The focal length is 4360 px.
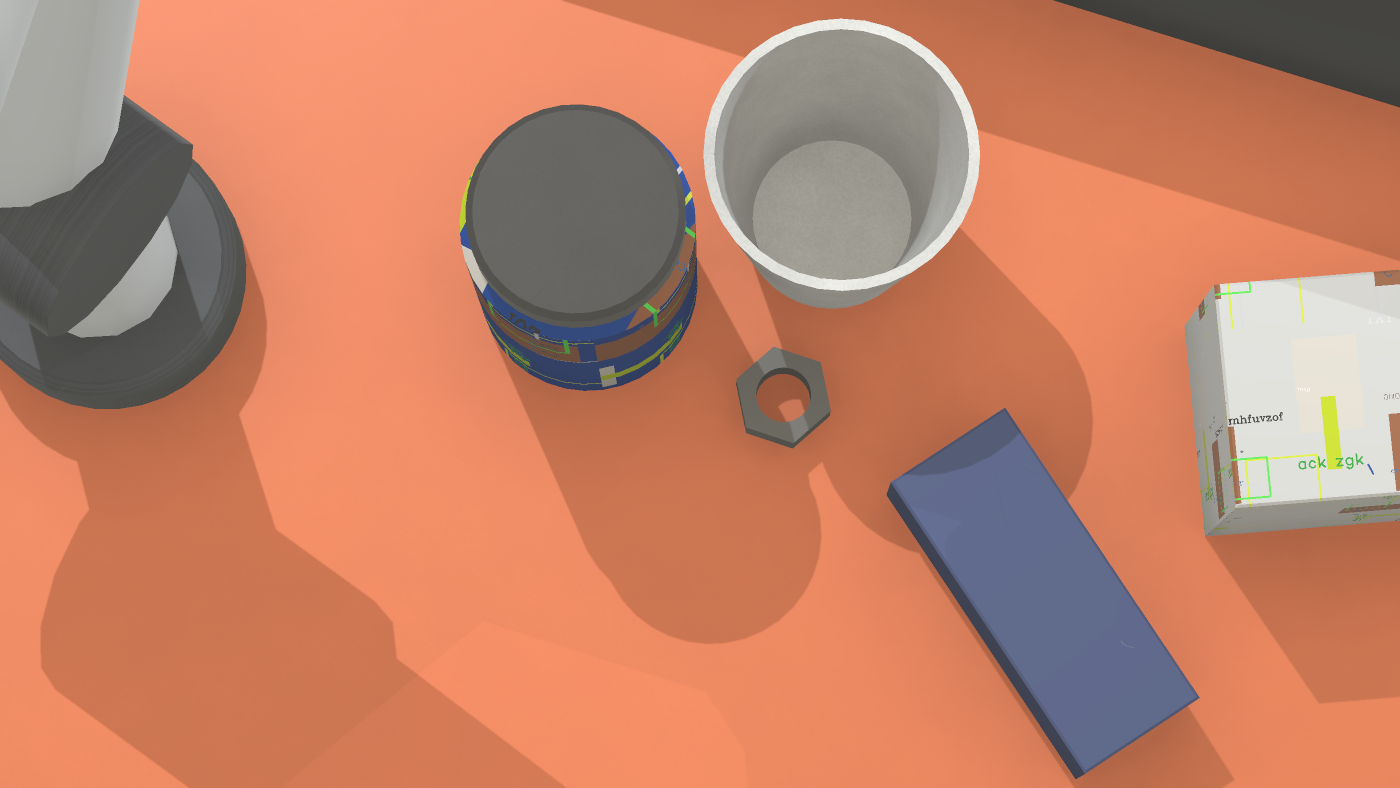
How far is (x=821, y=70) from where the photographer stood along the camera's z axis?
1.25m

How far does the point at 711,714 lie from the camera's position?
1.30 meters

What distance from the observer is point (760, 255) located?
3.961 ft

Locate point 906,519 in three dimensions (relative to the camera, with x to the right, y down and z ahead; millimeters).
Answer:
(61, 37, 1294)

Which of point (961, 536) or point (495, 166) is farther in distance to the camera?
point (961, 536)

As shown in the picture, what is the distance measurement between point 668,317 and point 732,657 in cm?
12.0

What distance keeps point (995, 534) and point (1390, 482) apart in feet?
0.39

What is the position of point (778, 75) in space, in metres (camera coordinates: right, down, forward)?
(0.022, -0.091, 1.240)

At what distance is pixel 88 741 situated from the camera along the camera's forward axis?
1.30 meters

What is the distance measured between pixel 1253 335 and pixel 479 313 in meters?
0.24

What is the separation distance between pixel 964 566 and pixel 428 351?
176 millimetres

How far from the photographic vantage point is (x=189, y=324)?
4.193 feet

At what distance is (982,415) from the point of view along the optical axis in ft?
4.29

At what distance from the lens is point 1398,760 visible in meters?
1.29

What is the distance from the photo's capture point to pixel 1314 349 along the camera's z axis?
1230 millimetres

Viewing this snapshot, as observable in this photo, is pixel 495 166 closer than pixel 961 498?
Yes
